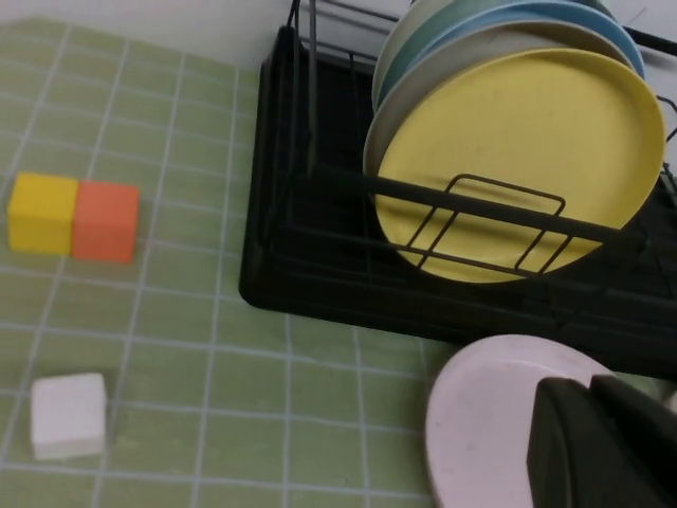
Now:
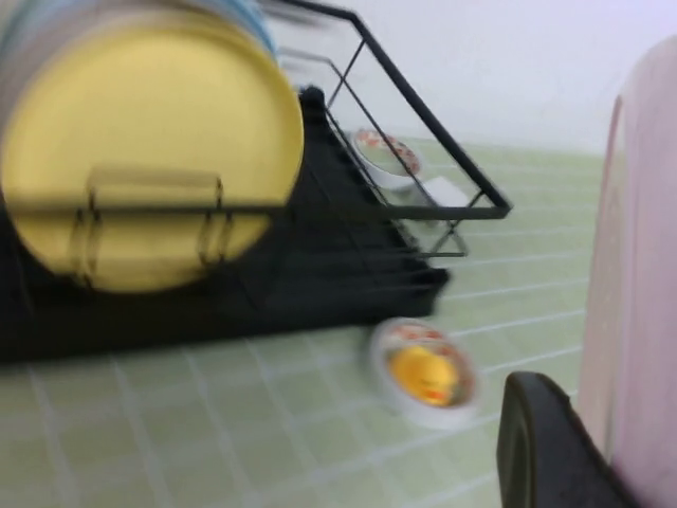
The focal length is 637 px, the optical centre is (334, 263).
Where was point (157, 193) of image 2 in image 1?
[496, 201]
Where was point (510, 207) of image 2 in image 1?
out of view
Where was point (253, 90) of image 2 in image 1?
[622, 120]
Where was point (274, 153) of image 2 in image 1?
[620, 186]
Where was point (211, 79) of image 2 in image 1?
[584, 104]
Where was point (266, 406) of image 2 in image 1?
hidden
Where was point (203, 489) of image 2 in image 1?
[482, 489]
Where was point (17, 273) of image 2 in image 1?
[360, 247]
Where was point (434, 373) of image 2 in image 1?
out of view
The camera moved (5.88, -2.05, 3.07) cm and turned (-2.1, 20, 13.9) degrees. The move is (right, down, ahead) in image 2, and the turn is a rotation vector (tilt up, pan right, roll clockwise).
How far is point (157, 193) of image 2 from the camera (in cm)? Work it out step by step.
In image 1: (496, 201)
Lens distortion: small
Corrected for the turn = (496, 201) rotated by (2.1, -20, -13.9) degrees = (250, 169)
Shift in x = 250 − 157 = 93 px
Pixels from centre = 250 − 334 = -84 px
Depth = (focal length × move right − pixels from centre × move ahead) / shift = (637 × 5.88 − (-84) × 3.07) / 93 = (3745.56 − (-257.88)) / 93 = 4003.44 / 93 = 43.0 cm
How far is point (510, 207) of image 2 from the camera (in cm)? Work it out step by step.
In image 1: out of view, so can't triangulate
Depth by eye ≈ 50.5 cm
